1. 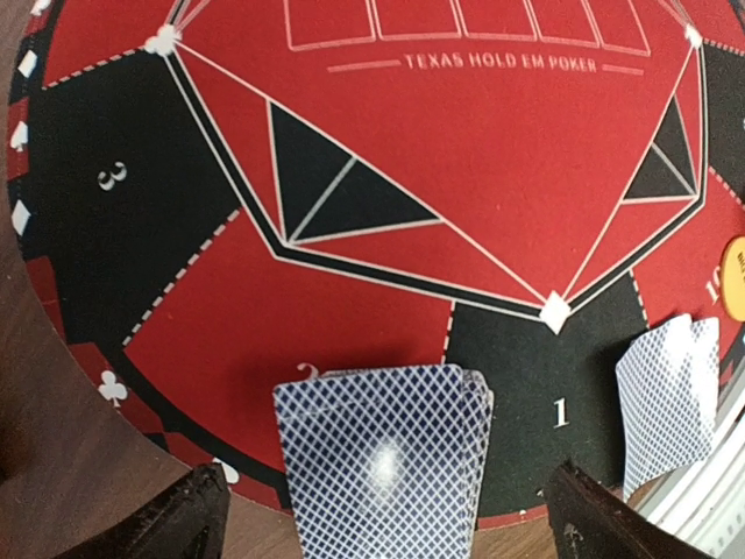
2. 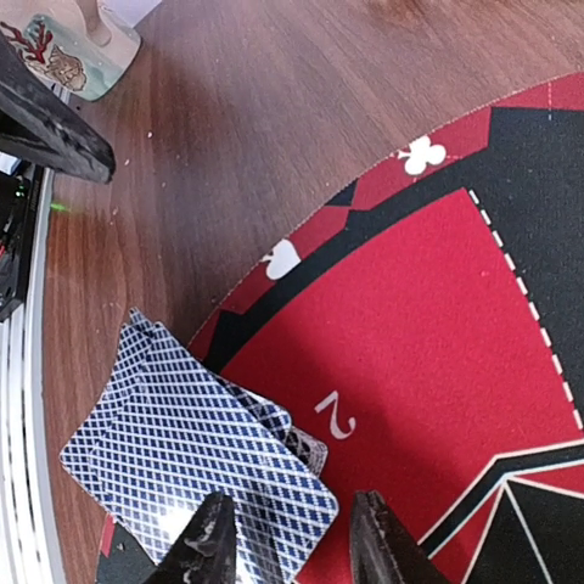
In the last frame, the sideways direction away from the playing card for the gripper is right.
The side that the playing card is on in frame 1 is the right.
